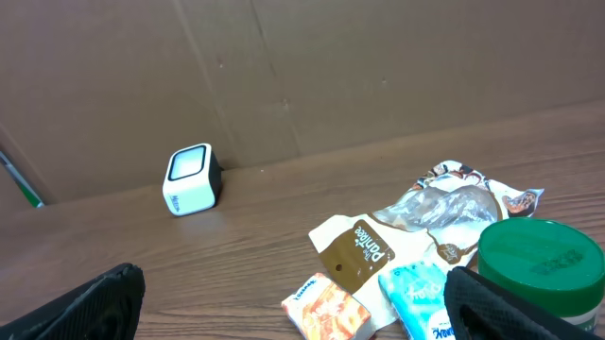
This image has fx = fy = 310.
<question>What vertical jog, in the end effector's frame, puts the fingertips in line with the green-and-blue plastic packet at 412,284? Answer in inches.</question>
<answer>Down: 4.7 inches.</answer>
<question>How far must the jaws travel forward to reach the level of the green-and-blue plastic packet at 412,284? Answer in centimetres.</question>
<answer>11.8 centimetres.</answer>
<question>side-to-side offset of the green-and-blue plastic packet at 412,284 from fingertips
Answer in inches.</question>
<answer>Right: 3.6 inches.</answer>
